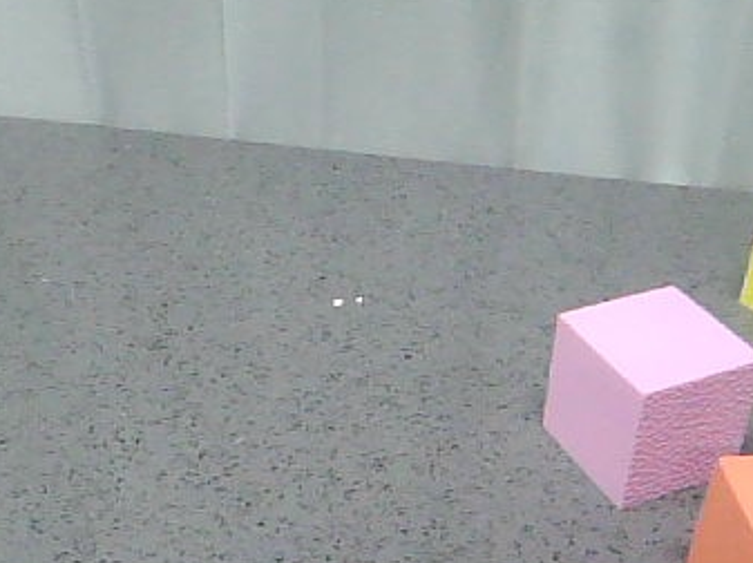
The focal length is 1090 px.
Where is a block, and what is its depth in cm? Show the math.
Position in the image: (655, 383)
Opposite edges: (575, 457), (714, 318)
Apparent span = sqrt((714 - 575)^2 + (457 - 318)^2) = 197 px
Actual span ≈ 8.1 cm
Depth = focal length * actual span / apparent span = 1090 * 8.1 / 197 = 44.8 cm
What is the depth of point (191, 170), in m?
0.67
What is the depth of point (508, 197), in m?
0.67
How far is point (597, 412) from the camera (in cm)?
44.4
